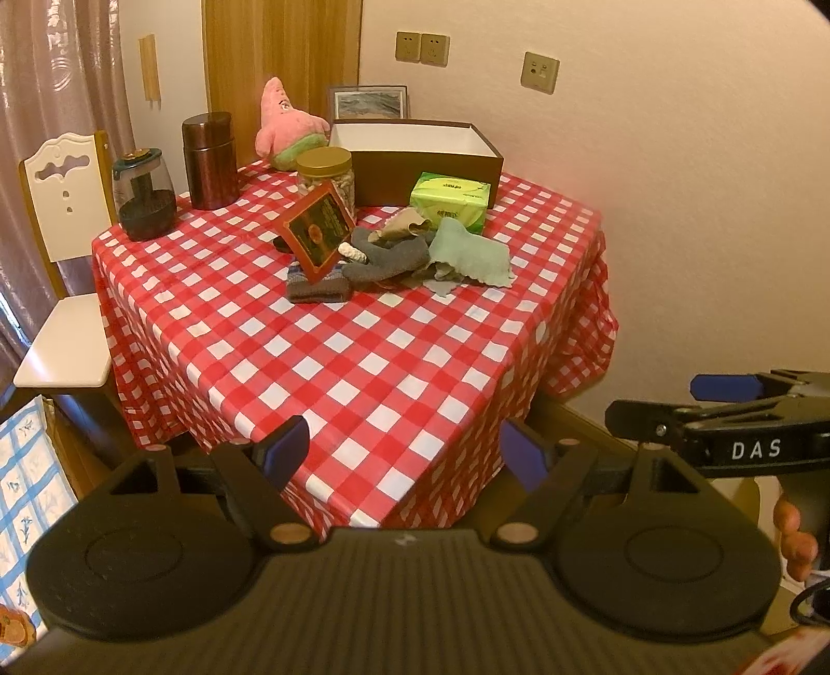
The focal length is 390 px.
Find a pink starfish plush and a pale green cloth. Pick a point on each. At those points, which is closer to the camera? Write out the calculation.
Pink starfish plush: pixel (289, 132), depth ≈ 77.5 cm
Pale green cloth: pixel (480, 258), depth ≈ 57.3 cm
Compare the depths: 57.3 < 77.5
Answer: pale green cloth
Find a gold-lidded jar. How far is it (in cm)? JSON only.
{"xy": [330, 162], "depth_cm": 57.3}
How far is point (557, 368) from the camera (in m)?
1.141
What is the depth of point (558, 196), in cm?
86.0
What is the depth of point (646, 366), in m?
0.950
